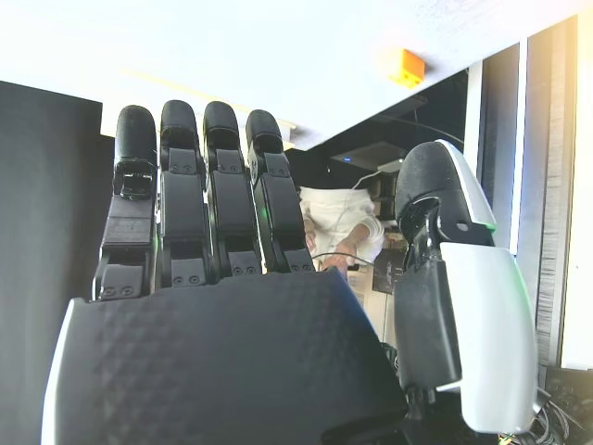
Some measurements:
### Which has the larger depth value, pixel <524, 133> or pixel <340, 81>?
pixel <524, 133>

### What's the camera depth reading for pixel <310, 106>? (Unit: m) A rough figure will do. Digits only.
0.39

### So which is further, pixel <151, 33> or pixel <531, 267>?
pixel <531, 267>

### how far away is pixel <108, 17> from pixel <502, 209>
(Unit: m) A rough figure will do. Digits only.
0.55

